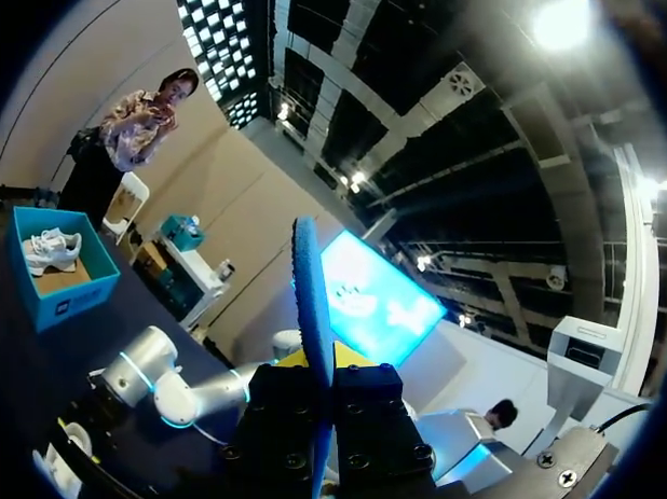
The depth of point [351, 309] is 1.6 m.
Point [203, 102] is at a depth of 1.8 m.
The difference in camera distance, point [296, 148] minus point [228, 239], is 5.5 m.
Point [242, 263] has a depth from the camera of 2.1 m.
Point [479, 376] sits 1.9 m from the camera.
From where the picture was taken, point [372, 249] is about 1.7 m away.
